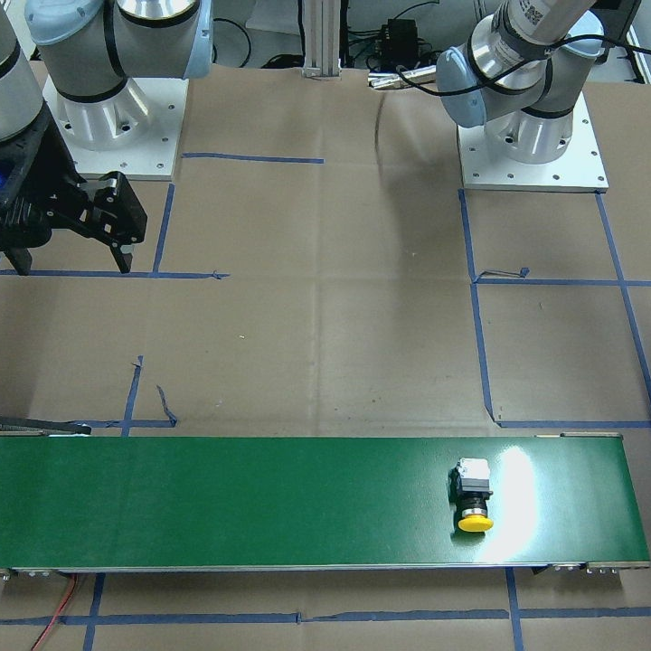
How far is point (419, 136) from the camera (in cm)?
112.0
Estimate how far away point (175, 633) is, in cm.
71.9
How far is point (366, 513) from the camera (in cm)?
73.5
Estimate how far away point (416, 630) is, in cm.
73.5
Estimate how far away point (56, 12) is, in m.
0.884
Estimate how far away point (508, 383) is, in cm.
89.9
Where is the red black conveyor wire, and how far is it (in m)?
(72, 576), 0.726 m
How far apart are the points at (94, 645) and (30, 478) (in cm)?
20.2
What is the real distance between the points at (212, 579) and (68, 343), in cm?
39.9
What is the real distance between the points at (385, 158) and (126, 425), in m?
0.614
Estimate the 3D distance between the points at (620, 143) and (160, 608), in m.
1.058
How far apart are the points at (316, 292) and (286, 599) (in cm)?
43.1
